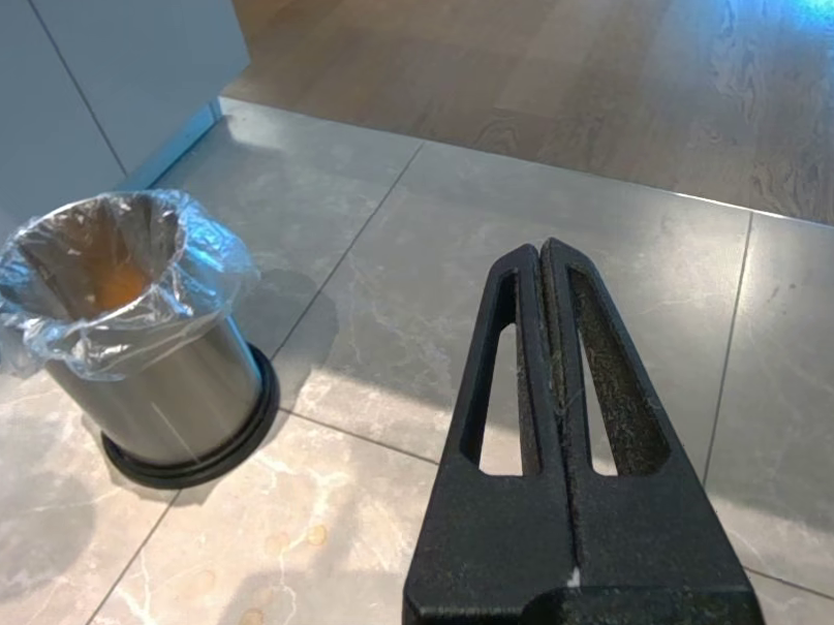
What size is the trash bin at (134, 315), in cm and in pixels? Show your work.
Real span ≈ 35.3 cm
Edge pixels: (29, 222), (266, 432)
Span in pixels = √((266 − 29)² + (432 − 222)²) = 317 px
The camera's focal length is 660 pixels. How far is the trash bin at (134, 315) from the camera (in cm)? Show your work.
Depth = focal length × real span ÷ span in pixels = 660 × 35.3 ÷ 317 = 73.5 cm
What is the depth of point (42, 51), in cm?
84.4
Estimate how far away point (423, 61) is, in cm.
136.3
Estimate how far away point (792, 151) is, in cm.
114.1
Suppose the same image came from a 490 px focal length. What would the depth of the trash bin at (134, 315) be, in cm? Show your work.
Depth = focal length × real span ÷ span in pixels = 490 × 35.3 ÷ 317 = 54.6 cm
